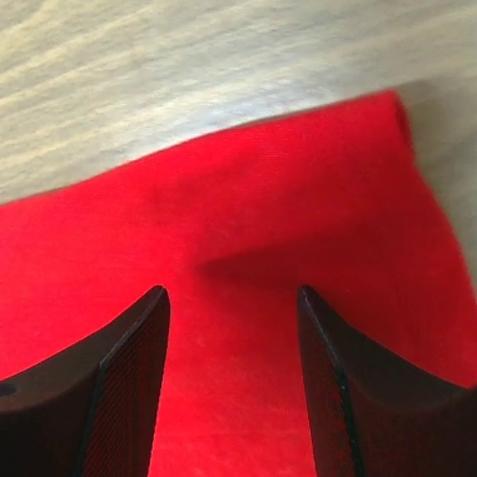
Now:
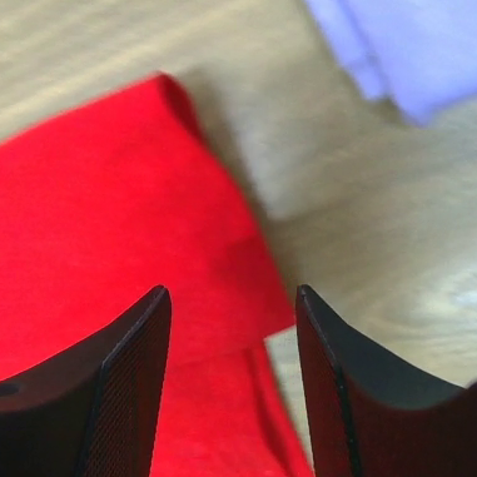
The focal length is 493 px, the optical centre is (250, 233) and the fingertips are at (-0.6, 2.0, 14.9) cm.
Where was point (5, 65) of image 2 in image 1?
[146, 60]
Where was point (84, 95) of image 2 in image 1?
[237, 107]
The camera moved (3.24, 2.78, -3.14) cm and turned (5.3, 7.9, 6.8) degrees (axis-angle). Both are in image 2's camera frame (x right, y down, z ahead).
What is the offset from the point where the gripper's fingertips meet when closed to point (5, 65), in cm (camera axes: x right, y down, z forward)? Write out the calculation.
Match in image 1: (146, 60)
Lens distortion: small
With the camera's turn undone = (146, 60) rotated by (-5.3, -7.9, -6.8) degrees = (59, 121)
Parallax in y = 121 - 65 = 56 px
Pixels from centre = 121 - 233 = -112 px
Depth = (focal length * move down - pixels from centre * move ahead) / parallax = (493 * 2.78 - (-112) * (-3.14)) / 56 = (1370.54 - 351.68) / 56 = 1018.86 / 56 = 18.2 cm
Right of the camera = (x - centre x) * depth / focal length = (5 - 250) * 18.2 / 493 = -9.0 cm
Down from the camera = (y - centre y) * depth / focal length = (65 - 233) * 18.2 / 493 = -6.2 cm
From the fingertips = (right, down, depth) - fingertips = (-9.0, -6.2, 18.2) - (-0.6, 2.0, 14.9) = (-8.4, -8.2, 3.3) cm
Is that point where the fingertips would close? no
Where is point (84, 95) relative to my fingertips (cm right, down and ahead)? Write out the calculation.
Match in image 1: (237, 107)
Lens distortion: small
With the camera's turn undone = (237, 107) rotated by (-5.3, -7.9, -6.8) degrees = (157, 159)
Parallax in x = 157 - 84 = 73 px
Pixels from centre = 157 - 250 = -93 px
Depth = (focal length * move right - pixels from centre * move ahead) / parallax = (493 * 3.24 - (-93) * (-3.14)) / 73 = (1597.32 - 292.02) / 73 = 1305.3 / 73 = 17.9 cm
Right of the camera = (x - centre x) * depth / focal length = (84 - 250) * 17.9 / 493 = -6.0 cm
Down from the camera = (y - centre y) * depth / focal length = (95 - 233) * 17.9 / 493 = -5.0 cm
From the fingertips = (right, down, depth) - fingertips = (-6.0, -5.0, 17.9) - (-0.6, 2.0, 14.9) = (-5.4, -7.0, 3.0) cm
Is that point where the fingertips would close? no
